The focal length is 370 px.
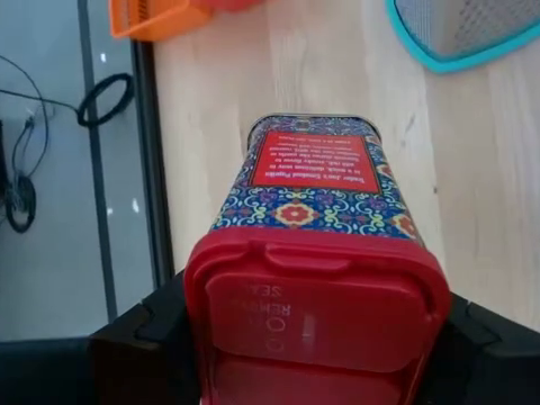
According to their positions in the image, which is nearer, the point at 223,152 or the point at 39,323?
the point at 223,152

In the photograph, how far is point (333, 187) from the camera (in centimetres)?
7.8

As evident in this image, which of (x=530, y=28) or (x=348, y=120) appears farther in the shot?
(x=530, y=28)

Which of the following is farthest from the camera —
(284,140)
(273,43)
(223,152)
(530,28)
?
(223,152)

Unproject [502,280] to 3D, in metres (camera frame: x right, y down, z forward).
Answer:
(0.187, 0.063, 0.296)

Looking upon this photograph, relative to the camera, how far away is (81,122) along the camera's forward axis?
1427 millimetres

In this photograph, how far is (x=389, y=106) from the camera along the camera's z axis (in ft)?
1.081

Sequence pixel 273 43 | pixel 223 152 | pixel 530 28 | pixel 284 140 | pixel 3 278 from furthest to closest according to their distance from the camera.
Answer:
pixel 3 278 → pixel 223 152 → pixel 273 43 → pixel 530 28 → pixel 284 140

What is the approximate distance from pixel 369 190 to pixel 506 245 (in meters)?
0.276

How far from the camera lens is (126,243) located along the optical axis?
1.623 m

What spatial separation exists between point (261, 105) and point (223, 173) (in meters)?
0.086

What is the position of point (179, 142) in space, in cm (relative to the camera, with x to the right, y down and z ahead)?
(-10.9, -7.2, 43.4)

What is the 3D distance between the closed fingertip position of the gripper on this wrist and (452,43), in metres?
0.250

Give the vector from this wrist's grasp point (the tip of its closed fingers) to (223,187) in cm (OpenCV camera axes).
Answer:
(-6.0, -3.7, 29.9)

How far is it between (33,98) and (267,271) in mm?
2297

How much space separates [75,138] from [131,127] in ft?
1.243

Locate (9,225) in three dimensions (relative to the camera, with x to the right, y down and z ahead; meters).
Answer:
(-1.498, 0.133, 2.029)

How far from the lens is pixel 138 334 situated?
0.202 feet

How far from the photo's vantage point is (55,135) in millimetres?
1823

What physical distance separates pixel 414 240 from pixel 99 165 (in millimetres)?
1828

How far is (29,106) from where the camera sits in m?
1.909

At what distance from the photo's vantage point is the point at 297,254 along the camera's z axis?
6.0cm

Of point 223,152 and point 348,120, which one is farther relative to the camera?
point 223,152

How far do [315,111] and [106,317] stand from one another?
5.570 ft

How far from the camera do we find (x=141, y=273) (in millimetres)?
1589

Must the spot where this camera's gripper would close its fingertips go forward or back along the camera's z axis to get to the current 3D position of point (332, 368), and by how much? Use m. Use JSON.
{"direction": "back", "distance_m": 0.039}

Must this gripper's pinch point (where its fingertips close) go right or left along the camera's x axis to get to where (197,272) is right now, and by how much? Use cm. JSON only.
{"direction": "left", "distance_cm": 2.0}
